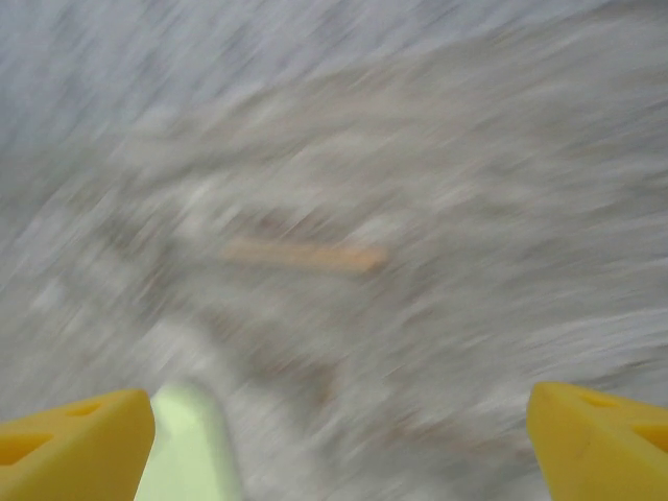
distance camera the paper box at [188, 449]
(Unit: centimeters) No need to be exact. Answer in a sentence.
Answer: I'd say 27 cm.
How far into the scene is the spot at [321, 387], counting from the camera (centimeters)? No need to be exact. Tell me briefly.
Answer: 27 cm, roughly.
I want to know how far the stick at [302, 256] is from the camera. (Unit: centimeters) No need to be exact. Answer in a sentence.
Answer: The depth is 33 cm.
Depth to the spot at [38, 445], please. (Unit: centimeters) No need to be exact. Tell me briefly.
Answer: Depth: 7 cm.
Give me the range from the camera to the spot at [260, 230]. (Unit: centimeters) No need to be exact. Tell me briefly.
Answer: Somewhere near 36 cm.
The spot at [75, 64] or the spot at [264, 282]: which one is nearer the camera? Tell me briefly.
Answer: The spot at [264, 282], by the look of it.
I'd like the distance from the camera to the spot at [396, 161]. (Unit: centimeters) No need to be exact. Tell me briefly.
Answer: Looks like 36 cm.
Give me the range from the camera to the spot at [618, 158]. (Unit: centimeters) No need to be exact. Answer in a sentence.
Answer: It's 30 cm away.
